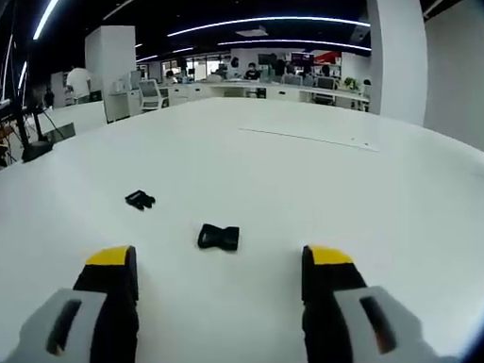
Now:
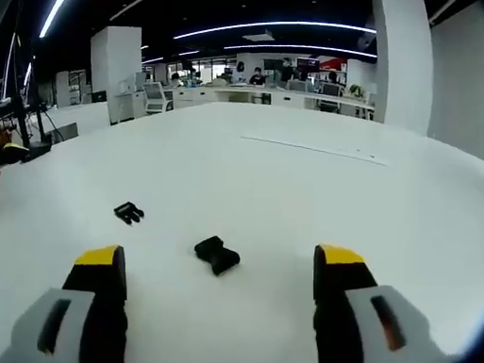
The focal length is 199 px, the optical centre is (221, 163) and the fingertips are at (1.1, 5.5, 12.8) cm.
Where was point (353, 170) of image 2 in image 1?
[347, 157]
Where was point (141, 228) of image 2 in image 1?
[152, 214]
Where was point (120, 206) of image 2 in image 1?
[131, 195]
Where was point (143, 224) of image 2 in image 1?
[155, 210]
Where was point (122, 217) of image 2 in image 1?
[133, 204]
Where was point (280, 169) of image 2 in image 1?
[278, 157]
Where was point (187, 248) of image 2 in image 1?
[194, 230]
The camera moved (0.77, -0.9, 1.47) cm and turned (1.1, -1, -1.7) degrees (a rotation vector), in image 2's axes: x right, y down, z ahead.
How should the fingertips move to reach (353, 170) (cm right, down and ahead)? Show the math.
Match in image 1: (347, 157)
Lens distortion: too large to triangulate
Depth by eye ≈ 26.0 cm
Right of the camera ≈ 20.5 cm
Down from the camera ≈ 1.0 cm
From the fingertips = (right, down, depth) − fingertips = (20.5, 1.0, 26.0) − (1.1, 5.5, 12.8) = (19.4, -4.5, 13.2) cm
Between the fingers? no
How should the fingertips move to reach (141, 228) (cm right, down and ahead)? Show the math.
Match in image 1: (152, 214)
Lens distortion: too large to triangulate
Depth by eye ≈ 15.9 cm
Right of the camera ≈ -7.0 cm
Down from the camera ≈ 5.7 cm
From the fingertips = (right, down, depth) − fingertips = (-7.0, 5.7, 15.9) − (1.1, 5.5, 12.8) = (-8.1, 0.2, 3.1) cm
Between the fingers? no
